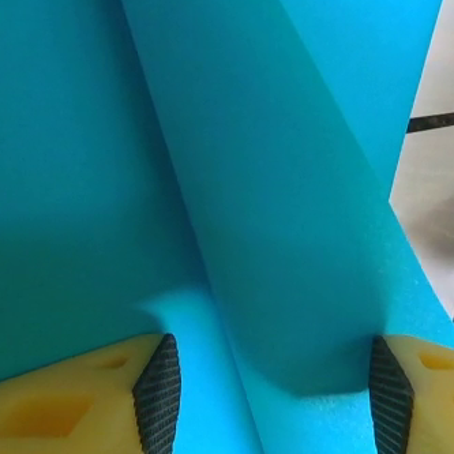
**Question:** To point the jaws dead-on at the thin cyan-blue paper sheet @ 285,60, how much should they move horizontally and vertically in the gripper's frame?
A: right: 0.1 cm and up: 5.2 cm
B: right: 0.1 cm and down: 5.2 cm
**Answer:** A

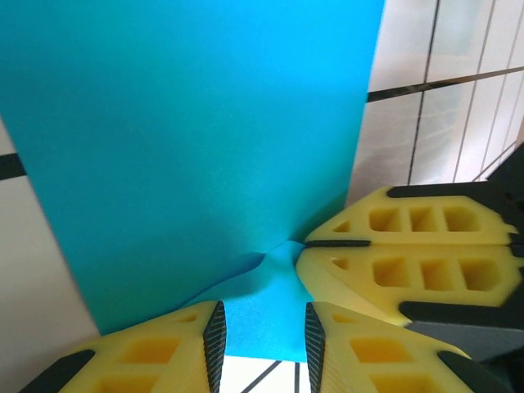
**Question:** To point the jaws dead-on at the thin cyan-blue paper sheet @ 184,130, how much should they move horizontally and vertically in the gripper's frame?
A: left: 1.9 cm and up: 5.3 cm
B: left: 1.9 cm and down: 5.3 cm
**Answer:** A

